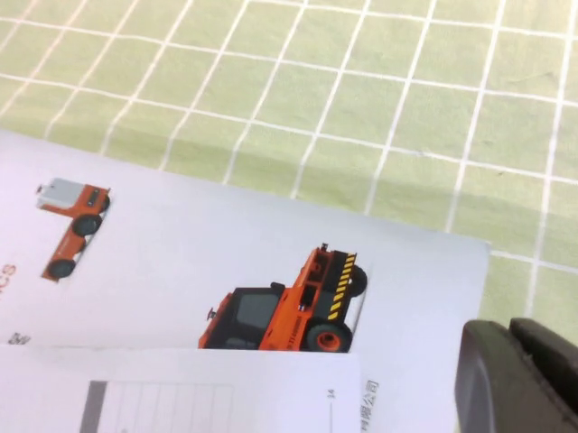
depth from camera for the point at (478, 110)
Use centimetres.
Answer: 32.8cm
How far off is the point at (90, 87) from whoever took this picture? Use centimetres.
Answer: 39.7cm
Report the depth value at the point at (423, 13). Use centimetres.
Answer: 37.9cm
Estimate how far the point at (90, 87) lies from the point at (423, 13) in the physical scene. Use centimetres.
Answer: 24.1cm
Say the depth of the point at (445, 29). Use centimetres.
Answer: 36.8cm
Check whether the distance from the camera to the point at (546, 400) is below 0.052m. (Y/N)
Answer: N
